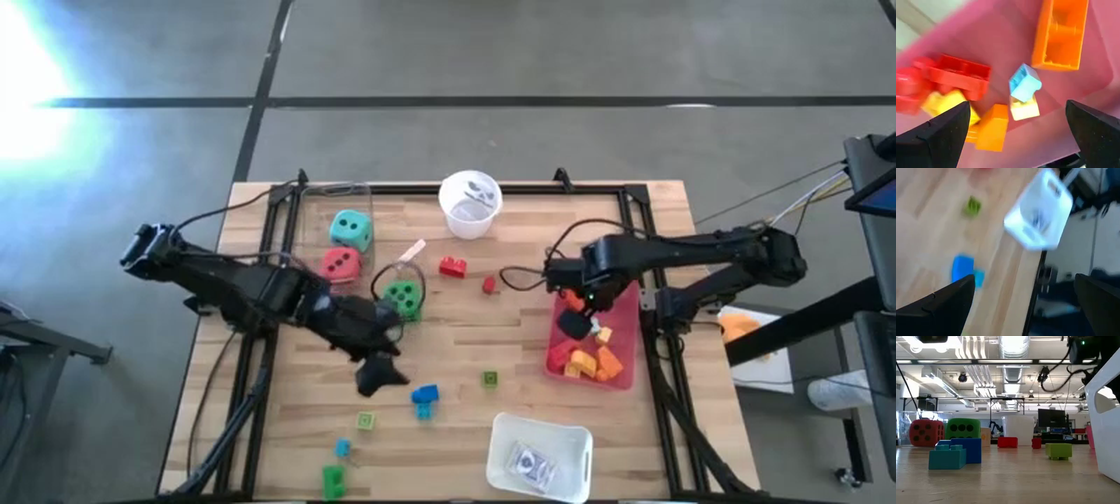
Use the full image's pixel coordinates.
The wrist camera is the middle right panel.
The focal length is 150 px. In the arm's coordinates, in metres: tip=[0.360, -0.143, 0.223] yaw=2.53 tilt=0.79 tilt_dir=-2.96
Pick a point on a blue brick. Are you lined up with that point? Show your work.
Blue brick: pixel (964, 269)
Where the gripper would land if it went straight down: (948, 281)
Error right in the image ≈ 0.020 m
Error up in the image ≈ 0.024 m
Image right, in the arm's axes = (cos(yaw), sin(yaw)) = (cos(2.53), sin(2.53)) = (-0.819, 0.574)
Image up, in the arm's axes = (-sin(yaw), cos(yaw)) = (-0.574, -0.819)
Move = error right * image right + error up * image up = 0.020 * (-0.819, 0.574) + 0.024 * (-0.574, -0.819) = (-0.030, -0.008) m
New position = tip + move = (0.360, -0.143) + (-0.030, -0.008) = (0.330, -0.151) m
Length of the move = sqrt((-0.030)^2 + (-0.008)^2) = 0.031 m
Lined up (within 0.02 m)? 0.031 >= 0.02, so no
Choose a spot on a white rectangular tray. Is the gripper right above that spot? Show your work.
White rectangular tray: pixel (1041, 210)
Where the gripper would land if it went straight down: (948, 281)
Error right in the image ≈ 0.245 m
Error up in the image ≈ 0.213 m
Image right, in the arm's axes = (cos(yaw), sin(yaw)) = (cos(2.53), sin(2.53)) = (-0.819, 0.574)
Image up, in the arm's axes = (-sin(yaw), cos(yaw)) = (-0.574, -0.819)
Move = error right * image right + error up * image up = 0.245 * (-0.819, 0.574) + 0.213 * (-0.574, -0.819) = (-0.323, -0.034) m
New position = tip + move = (0.360, -0.143) + (-0.323, -0.034) = (0.037, -0.177) m
Length of the move = sqrt((-0.323)^2 + (-0.034)^2) = 0.325 m
Lined up (within 0.02 m)? 0.325 >= 0.02, so no
